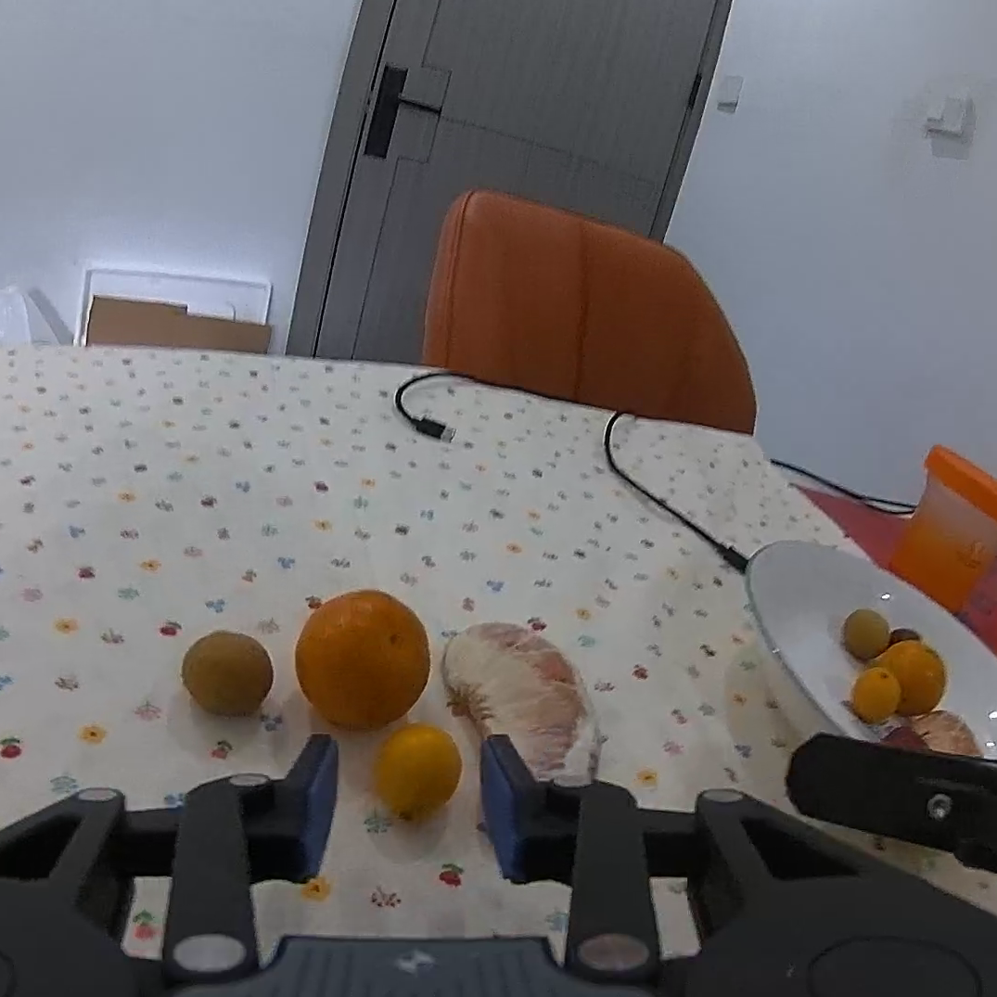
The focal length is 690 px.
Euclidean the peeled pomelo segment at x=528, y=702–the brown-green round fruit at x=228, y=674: 9.4 cm
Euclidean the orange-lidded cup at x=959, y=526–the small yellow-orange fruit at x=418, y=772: 47.3 cm
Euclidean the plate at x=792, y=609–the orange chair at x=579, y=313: 48.0 cm
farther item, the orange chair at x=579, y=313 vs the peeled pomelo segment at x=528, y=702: the orange chair
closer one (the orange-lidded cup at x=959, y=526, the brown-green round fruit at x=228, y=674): the brown-green round fruit
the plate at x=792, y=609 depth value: 30.6 cm
